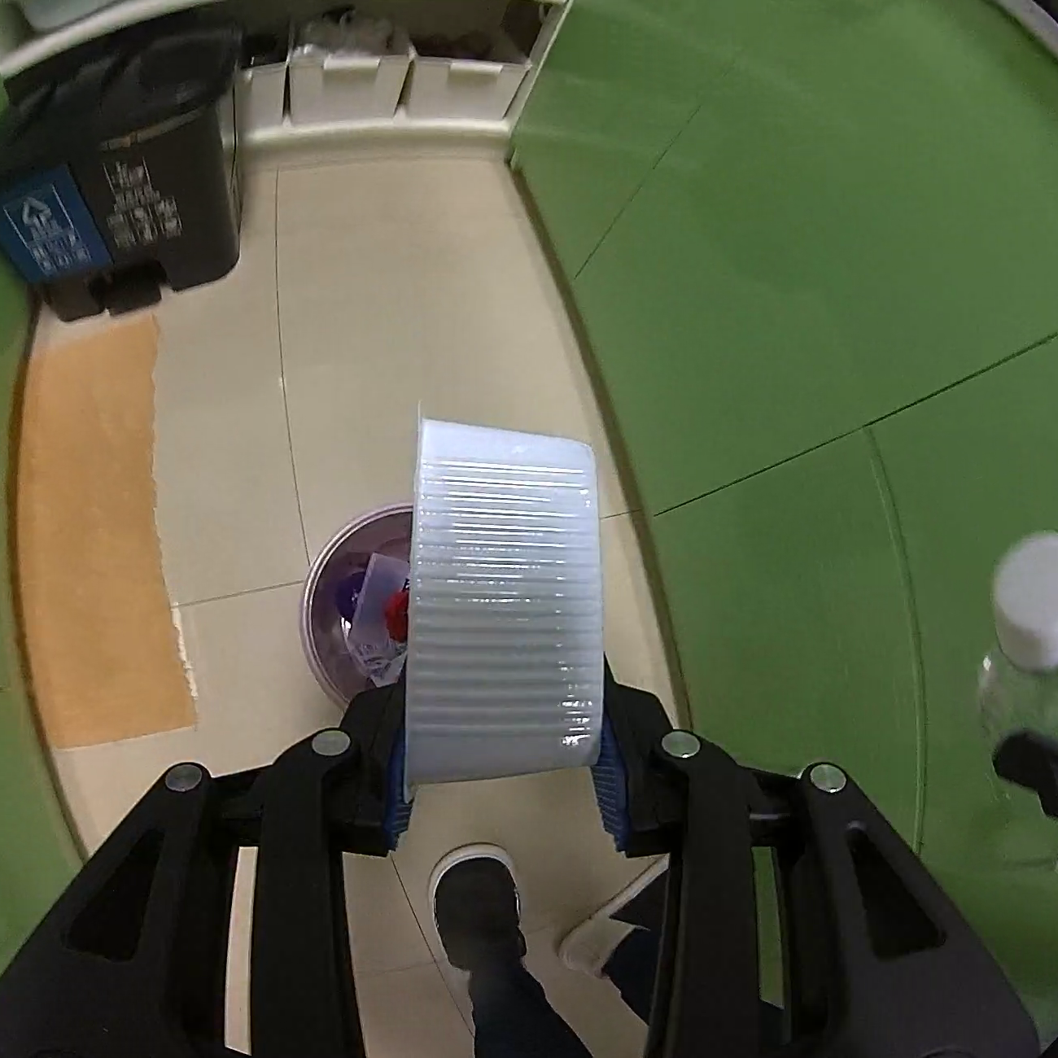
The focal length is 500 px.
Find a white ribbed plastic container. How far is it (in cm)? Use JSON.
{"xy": [507, 596], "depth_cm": 8.7}
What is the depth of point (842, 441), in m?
0.364
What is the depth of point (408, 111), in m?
0.671
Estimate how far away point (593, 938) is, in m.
0.567
